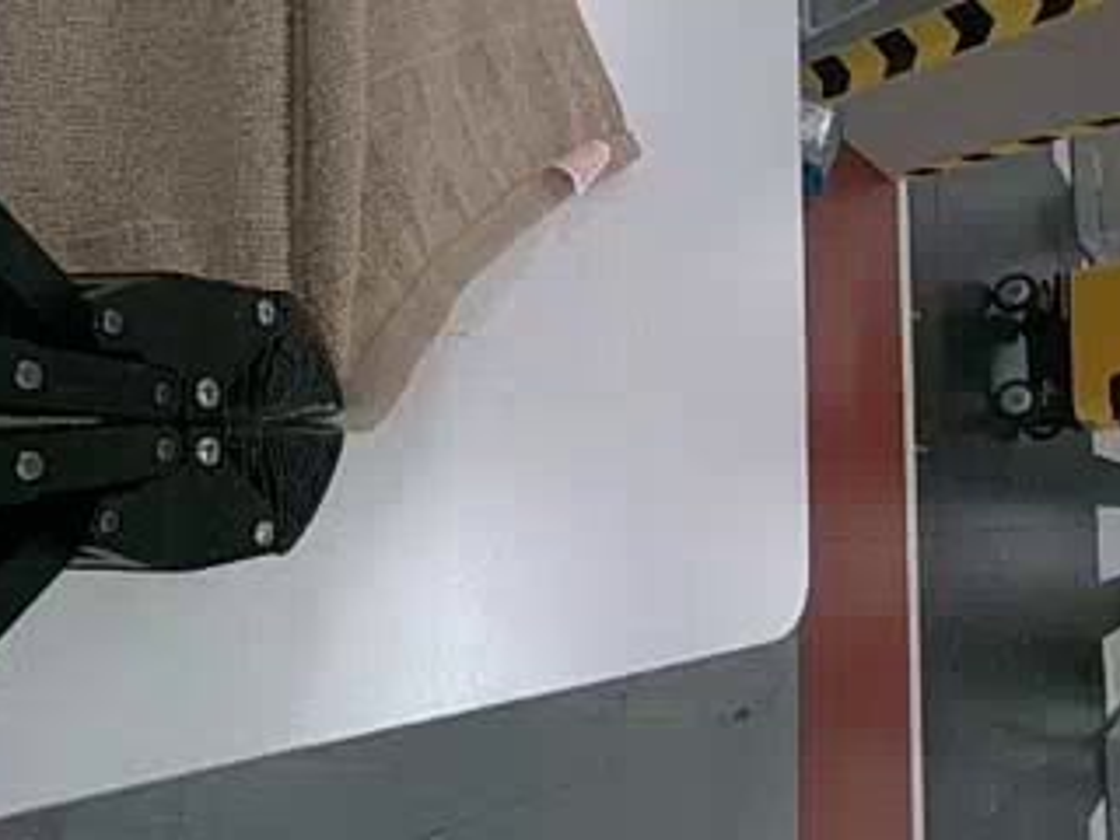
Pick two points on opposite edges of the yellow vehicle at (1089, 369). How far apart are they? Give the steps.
True size: about 71.0 cm
Opposite edges: (1084, 271), (1092, 425)
Size in pixels = sqrt((1092 - 1084)^2 + (425 - 271)^2) = 154 px
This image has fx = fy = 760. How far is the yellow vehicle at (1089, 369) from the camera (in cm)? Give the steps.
Depth = focal length * true size / size in pixels = 760 * 71.0 / 154 = 350.4 cm
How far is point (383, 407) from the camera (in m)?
0.246
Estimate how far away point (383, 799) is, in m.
1.130
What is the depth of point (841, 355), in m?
2.460
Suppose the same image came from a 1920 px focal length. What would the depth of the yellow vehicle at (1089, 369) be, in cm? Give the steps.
Depth = focal length * true size / size in pixels = 1920 * 71.0 / 154 = 885.2 cm
